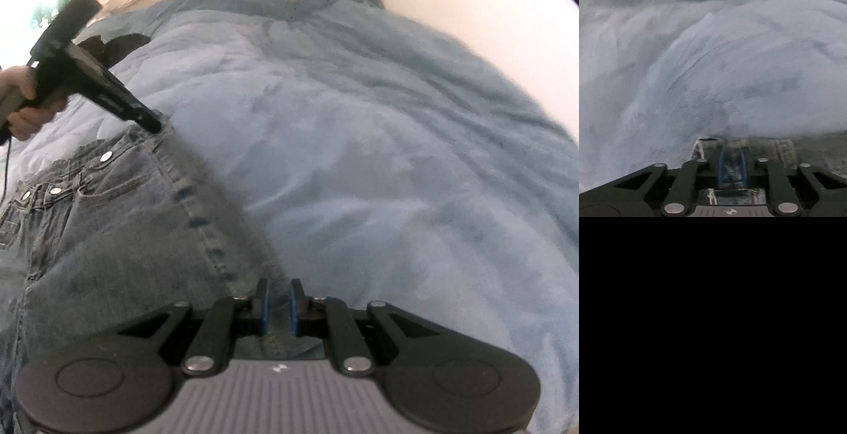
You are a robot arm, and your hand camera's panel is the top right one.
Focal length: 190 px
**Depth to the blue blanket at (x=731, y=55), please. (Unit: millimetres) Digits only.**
207

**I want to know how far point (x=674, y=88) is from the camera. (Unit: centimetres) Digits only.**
20.2

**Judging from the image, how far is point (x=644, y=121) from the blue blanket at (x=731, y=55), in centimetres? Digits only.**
11.9

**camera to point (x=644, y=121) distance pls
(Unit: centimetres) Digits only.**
19.8

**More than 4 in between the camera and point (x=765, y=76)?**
yes

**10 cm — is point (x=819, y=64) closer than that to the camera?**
no

